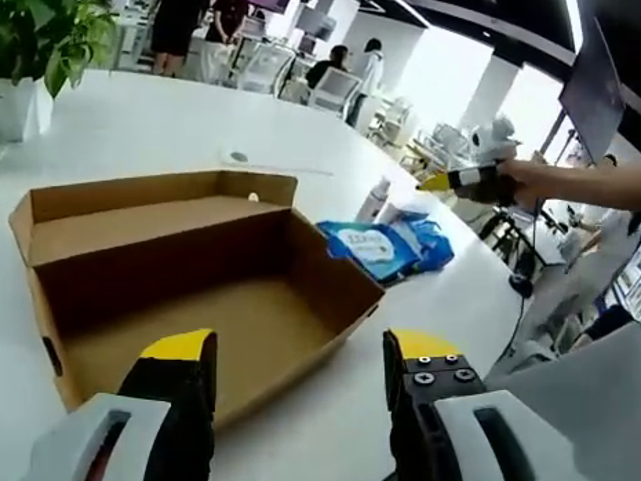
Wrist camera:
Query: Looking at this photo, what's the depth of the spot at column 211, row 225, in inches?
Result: 10.4 in
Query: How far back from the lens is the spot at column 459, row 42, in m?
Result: 4.174 m
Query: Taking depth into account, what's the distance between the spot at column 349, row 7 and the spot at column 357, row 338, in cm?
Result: 754.0 cm
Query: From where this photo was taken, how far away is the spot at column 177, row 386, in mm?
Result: 69 mm
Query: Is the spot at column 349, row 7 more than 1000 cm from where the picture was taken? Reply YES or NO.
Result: NO
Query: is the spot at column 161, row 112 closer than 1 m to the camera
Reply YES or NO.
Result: YES
